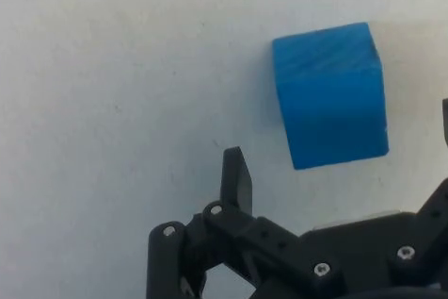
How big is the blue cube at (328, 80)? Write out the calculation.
Real size ≈ 6.6 cm
Edge pixels: (321, 31), (342, 161)
Size in pixels = √((342 − 321)² + (161 − 31)²) = 132 px
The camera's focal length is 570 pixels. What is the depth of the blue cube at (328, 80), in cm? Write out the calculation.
Depth = focal length × real size ÷ size in pixels = 570 × 6.6 ÷ 132 = 28.5 cm
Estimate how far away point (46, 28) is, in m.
0.294
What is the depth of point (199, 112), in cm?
32.4
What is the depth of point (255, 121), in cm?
32.8
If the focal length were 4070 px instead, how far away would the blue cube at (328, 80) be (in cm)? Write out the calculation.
Depth = focal length × real size ÷ size in pixels = 4070 × 6.6 ÷ 132 = 203.5 cm
